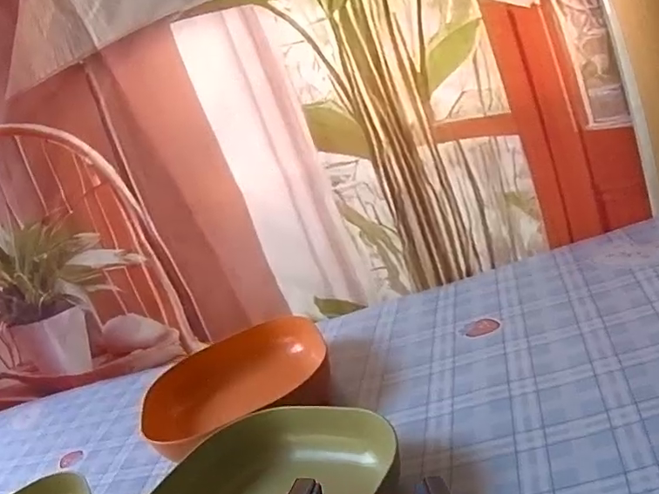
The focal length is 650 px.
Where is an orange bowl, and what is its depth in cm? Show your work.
Location: (276, 361)
Opposite edges: (141, 422), (326, 351)
Size in the image = sqrt((326 - 141)^2 + (422 - 351)^2) = 198 px
True size: about 16.0 cm
Depth = focal length * true size / size in the image = 650 * 16.0 / 198 = 52.5 cm
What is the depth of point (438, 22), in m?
0.556
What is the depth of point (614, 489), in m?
0.293
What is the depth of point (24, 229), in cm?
75.1
